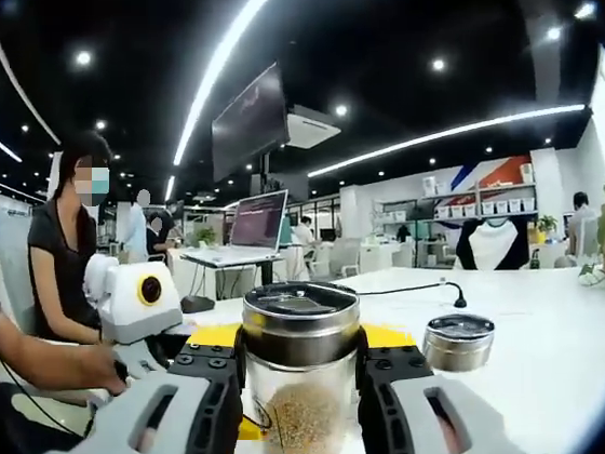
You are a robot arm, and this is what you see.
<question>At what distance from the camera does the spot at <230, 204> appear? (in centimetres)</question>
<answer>569.0 centimetres</answer>
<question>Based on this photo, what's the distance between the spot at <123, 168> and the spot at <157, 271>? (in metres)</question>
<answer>6.453 metres</answer>
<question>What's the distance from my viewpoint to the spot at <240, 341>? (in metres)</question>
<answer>0.091 metres</answer>
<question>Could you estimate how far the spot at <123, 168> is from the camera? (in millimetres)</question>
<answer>4471 millimetres</answer>
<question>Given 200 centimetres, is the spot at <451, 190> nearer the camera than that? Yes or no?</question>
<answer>No</answer>
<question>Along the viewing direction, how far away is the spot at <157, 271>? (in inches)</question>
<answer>6.4 inches</answer>
